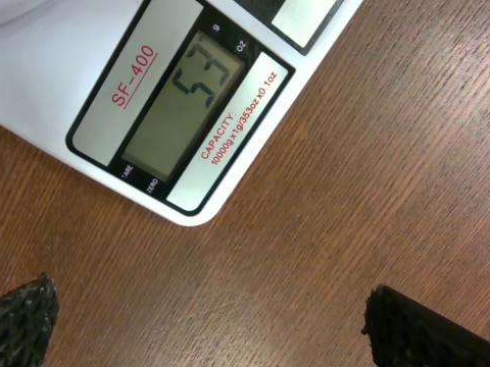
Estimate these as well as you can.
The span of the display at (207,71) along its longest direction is 2 inches.
